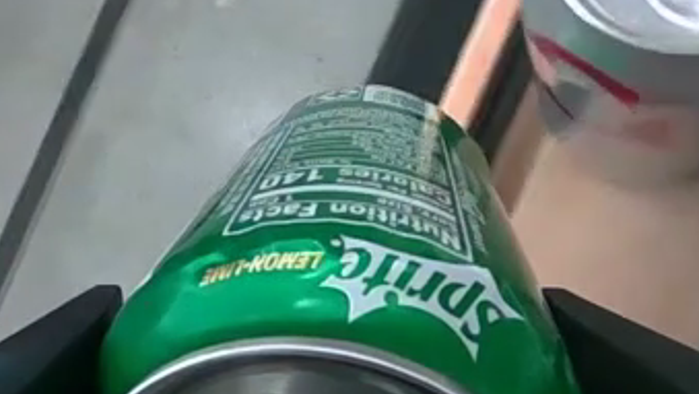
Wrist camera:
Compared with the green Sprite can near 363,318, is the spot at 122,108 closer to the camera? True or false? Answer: false
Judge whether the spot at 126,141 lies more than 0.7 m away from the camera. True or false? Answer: true
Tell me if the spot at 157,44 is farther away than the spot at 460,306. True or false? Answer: true
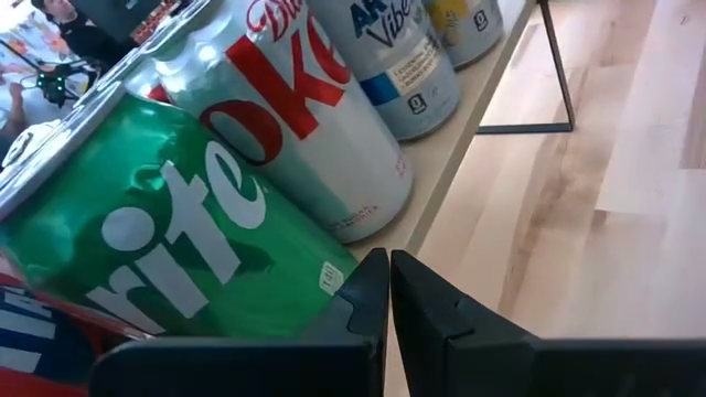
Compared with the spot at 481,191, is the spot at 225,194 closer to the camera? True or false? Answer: true
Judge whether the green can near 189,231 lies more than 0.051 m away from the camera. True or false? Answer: true
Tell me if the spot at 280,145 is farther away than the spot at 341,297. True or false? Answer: true
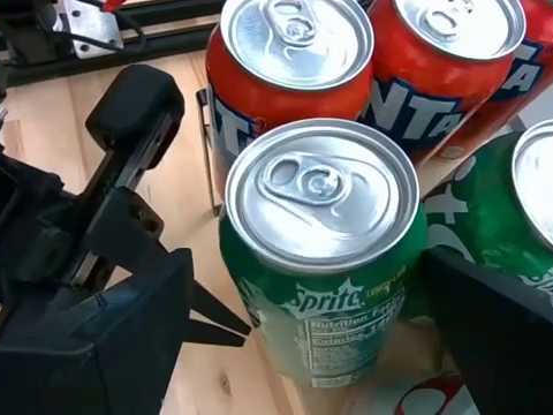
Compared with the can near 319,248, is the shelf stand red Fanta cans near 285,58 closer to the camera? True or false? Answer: false
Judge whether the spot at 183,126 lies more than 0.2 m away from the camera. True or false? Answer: true
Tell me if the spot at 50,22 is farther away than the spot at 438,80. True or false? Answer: true
